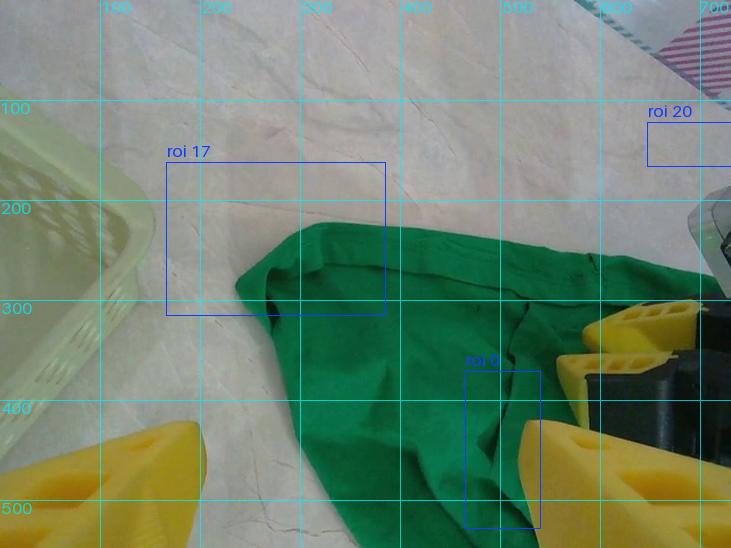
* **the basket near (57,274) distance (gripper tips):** 6.6 inches
